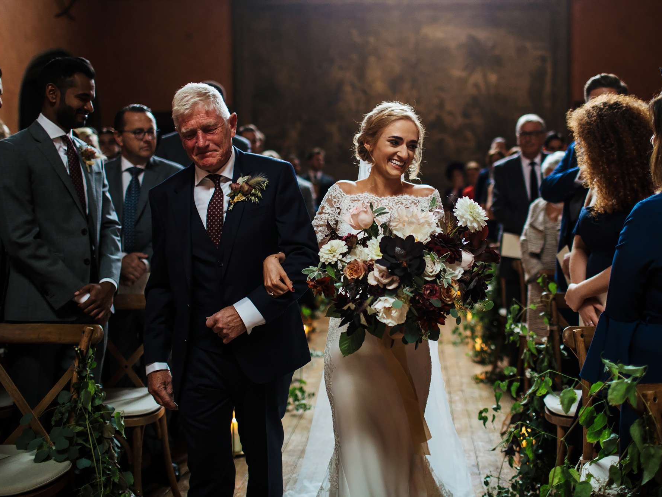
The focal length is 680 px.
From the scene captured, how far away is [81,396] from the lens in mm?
2617

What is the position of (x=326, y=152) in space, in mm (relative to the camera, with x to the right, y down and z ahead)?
(-88, -1878, 13289)

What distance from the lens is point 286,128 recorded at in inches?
519

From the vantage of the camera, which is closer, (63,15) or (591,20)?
(63,15)

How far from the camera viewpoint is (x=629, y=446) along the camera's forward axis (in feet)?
5.99

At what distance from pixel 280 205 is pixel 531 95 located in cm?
1129

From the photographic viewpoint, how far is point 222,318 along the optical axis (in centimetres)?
241

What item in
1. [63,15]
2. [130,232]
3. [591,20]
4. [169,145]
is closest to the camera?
[130,232]

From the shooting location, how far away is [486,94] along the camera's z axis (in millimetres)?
12950

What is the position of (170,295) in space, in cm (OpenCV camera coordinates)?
(-63, 18, 266)

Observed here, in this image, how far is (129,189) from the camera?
441 centimetres

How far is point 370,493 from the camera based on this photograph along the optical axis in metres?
2.73

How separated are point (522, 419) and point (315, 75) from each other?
10647 mm

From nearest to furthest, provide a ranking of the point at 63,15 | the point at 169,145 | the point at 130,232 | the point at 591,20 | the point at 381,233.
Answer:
the point at 381,233, the point at 130,232, the point at 169,145, the point at 63,15, the point at 591,20

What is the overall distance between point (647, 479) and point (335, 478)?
157 cm

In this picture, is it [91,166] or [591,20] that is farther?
[591,20]

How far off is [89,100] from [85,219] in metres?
0.61

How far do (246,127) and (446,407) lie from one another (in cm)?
479

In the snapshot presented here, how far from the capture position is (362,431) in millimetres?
2769

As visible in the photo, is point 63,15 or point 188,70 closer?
point 63,15

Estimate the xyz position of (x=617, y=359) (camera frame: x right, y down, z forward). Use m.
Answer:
(0.92, 0.36, 2.16)

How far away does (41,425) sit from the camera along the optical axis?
272 centimetres

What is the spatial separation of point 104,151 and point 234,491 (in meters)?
4.60
